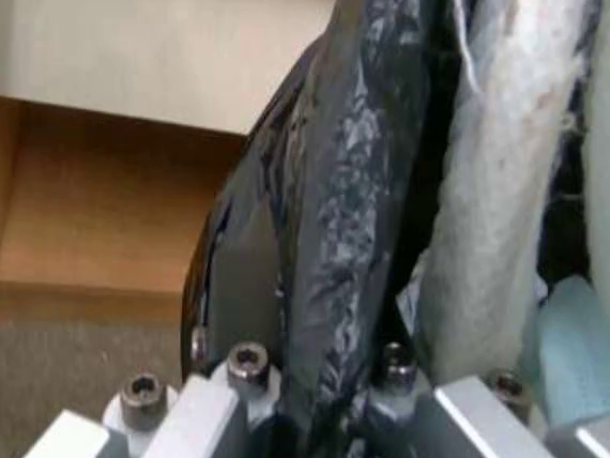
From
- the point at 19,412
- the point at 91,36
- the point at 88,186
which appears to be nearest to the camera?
the point at 91,36

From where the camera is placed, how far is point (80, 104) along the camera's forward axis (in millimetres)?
475

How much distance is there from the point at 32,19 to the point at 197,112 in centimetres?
16.2

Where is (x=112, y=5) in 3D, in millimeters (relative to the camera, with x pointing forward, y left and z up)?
(427, 163, 143)

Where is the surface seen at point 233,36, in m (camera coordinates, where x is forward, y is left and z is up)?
(0.473, 0.066, 0.132)

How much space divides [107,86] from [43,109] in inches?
13.92

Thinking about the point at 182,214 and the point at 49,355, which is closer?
the point at 49,355

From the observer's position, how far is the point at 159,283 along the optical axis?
678 millimetres

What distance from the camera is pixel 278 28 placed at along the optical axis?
1.572ft

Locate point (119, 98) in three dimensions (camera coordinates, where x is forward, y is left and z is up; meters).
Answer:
(0.482, 0.177, 0.094)

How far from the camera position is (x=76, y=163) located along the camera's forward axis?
0.727 m

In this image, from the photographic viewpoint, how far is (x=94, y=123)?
777mm

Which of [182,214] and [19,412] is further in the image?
[182,214]

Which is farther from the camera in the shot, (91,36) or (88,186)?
(88,186)

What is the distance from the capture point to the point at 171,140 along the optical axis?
0.812 metres

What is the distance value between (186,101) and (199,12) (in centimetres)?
7.4

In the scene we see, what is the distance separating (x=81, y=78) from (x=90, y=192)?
27.5 cm

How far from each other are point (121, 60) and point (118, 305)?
29.7 centimetres

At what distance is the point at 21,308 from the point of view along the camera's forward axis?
63.0 cm

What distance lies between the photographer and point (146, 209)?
28.77 inches

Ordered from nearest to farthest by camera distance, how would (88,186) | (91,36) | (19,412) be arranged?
(91,36) < (19,412) < (88,186)

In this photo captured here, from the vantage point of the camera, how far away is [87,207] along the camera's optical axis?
2.281ft

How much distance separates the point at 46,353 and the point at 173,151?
0.977 feet
